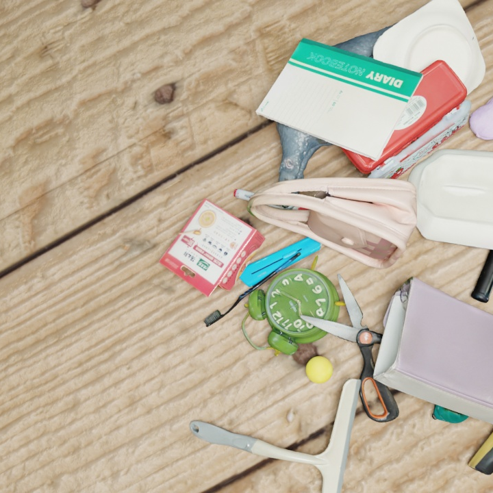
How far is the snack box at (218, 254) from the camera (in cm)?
98.8
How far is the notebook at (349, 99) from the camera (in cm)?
93.6
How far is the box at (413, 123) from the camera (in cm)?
96.5
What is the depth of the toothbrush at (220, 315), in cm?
97.9
